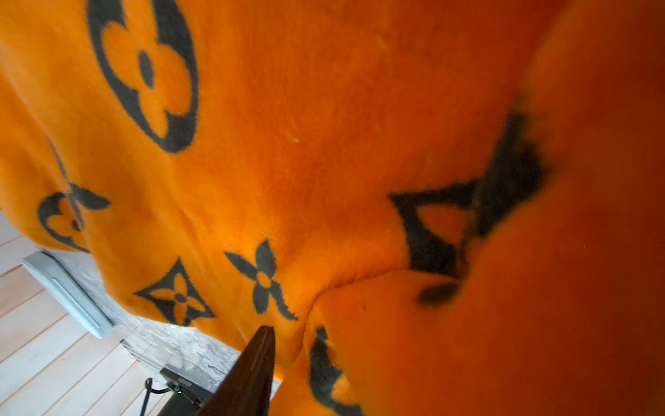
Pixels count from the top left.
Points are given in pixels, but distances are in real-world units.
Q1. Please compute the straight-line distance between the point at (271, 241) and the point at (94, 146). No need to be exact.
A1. approx 9 centimeters

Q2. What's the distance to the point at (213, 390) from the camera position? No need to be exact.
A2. It's about 38 centimeters away.

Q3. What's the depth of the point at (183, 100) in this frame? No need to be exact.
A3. Looks like 8 centimeters.

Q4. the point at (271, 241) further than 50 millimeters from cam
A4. Yes.

